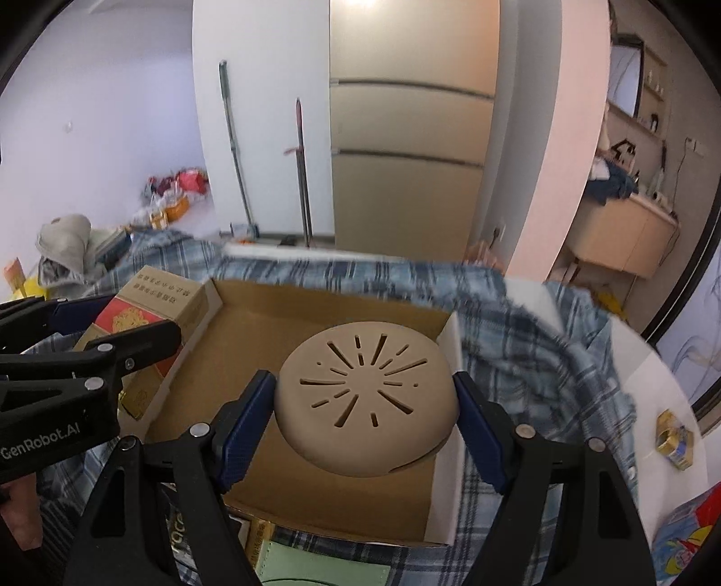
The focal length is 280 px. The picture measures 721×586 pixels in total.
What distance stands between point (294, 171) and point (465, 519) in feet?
5.204

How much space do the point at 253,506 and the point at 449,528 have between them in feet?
0.418

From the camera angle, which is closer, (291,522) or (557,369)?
(291,522)

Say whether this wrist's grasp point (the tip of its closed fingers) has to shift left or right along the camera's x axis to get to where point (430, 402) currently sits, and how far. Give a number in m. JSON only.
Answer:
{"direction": "right", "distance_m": 0.025}

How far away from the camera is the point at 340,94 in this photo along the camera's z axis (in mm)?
689

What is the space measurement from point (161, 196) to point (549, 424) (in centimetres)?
295.3

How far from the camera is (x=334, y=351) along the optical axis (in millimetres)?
122

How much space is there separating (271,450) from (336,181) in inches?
35.76

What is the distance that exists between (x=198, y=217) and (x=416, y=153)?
202.5cm

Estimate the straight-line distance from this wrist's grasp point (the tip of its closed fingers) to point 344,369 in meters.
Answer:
0.020

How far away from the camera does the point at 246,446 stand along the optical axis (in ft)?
0.258

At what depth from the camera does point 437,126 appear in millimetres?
720

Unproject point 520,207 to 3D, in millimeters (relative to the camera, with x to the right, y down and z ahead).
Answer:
(690, -402, 993)

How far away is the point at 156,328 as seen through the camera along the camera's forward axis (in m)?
0.103

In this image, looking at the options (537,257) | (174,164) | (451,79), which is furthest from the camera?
(174,164)

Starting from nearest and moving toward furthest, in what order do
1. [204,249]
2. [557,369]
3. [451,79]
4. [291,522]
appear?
[291,522] → [557,369] → [204,249] → [451,79]

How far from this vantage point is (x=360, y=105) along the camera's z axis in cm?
71.0

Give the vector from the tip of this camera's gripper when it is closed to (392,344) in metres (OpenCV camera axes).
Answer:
(0.014, -0.017, -0.007)

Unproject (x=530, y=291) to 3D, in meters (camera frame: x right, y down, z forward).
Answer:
(0.225, -0.012, 0.316)

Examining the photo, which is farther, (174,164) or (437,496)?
(174,164)

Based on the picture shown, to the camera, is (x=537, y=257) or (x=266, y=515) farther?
(x=537, y=257)

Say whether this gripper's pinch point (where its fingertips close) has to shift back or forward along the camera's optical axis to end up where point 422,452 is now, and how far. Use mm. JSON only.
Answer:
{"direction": "back", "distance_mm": 43}

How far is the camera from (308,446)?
88mm

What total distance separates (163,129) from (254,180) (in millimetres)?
1866

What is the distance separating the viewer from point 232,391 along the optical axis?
206mm

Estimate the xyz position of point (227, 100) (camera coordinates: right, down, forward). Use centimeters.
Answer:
(-72.4, -110.1, 109.3)

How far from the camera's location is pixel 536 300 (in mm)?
304
